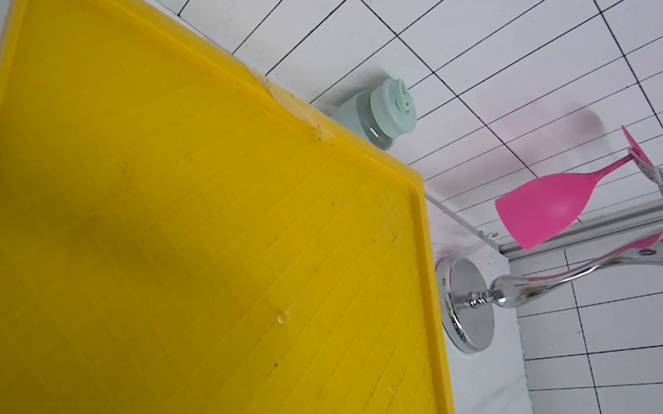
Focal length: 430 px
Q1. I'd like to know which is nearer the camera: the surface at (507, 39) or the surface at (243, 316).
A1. the surface at (243, 316)

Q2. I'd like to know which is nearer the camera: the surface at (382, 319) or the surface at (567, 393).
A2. the surface at (382, 319)

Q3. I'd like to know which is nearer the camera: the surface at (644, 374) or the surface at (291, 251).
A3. the surface at (291, 251)

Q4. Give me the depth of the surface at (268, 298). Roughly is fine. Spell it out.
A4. fifteen centimetres

